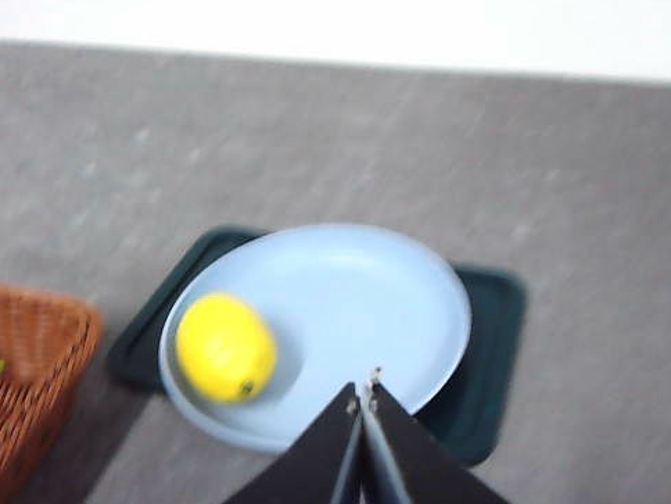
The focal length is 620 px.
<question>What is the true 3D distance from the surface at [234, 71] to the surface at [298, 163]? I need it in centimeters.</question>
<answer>23.7</answer>
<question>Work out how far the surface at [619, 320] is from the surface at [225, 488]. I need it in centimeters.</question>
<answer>28.1</answer>
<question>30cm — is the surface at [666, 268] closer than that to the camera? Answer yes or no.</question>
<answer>No.</answer>
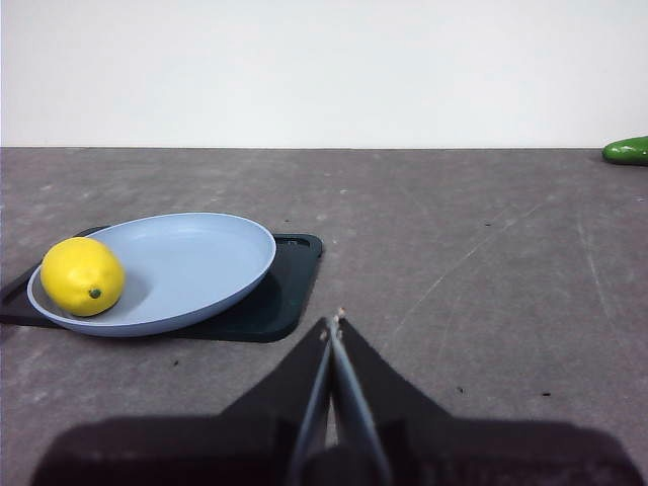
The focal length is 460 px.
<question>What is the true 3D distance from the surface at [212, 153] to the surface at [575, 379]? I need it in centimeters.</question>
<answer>65.3</answer>
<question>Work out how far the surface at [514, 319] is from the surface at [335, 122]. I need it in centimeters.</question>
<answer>51.4</answer>
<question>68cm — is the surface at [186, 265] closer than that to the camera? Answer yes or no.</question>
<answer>Yes.</answer>
